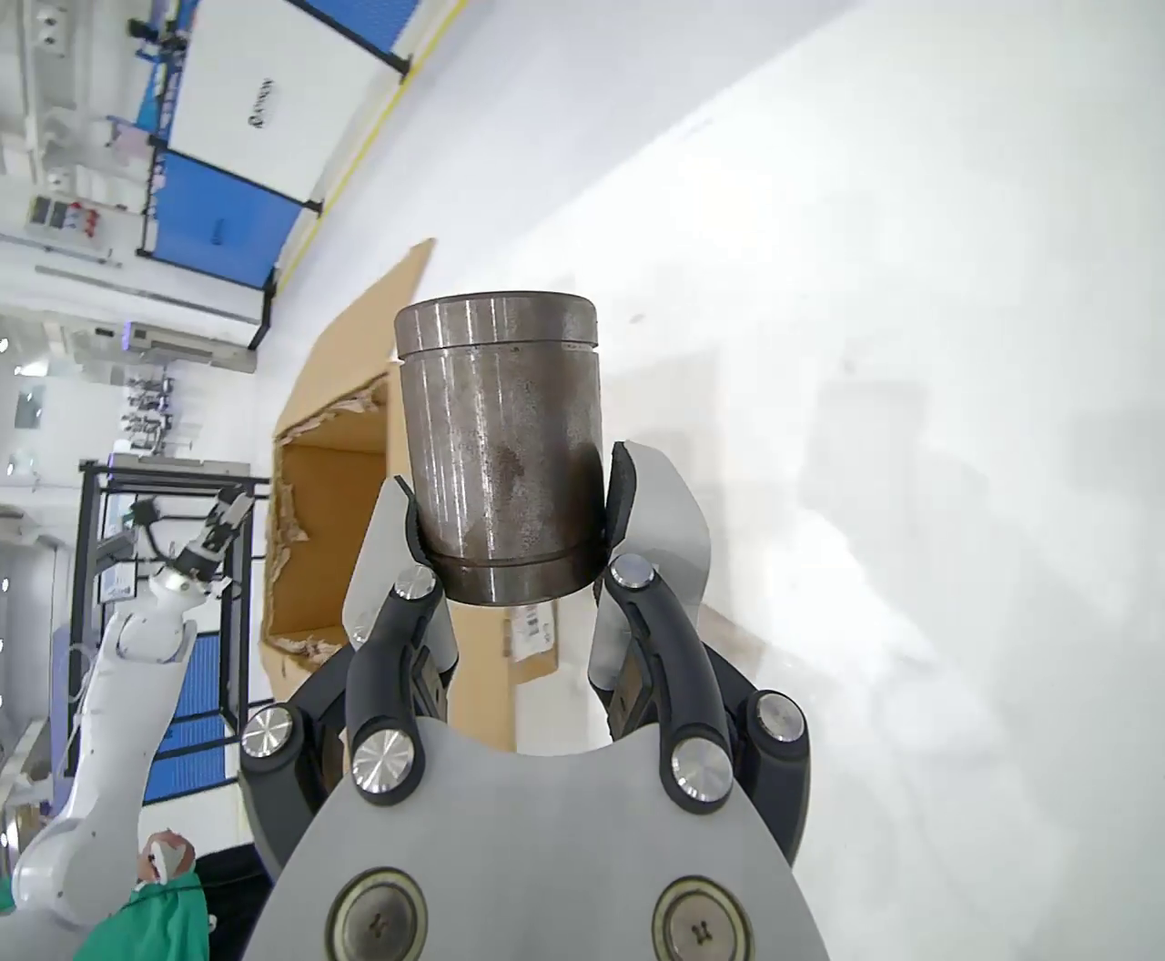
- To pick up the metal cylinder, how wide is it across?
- 1.9 inches.
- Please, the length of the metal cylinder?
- 2.8 inches.
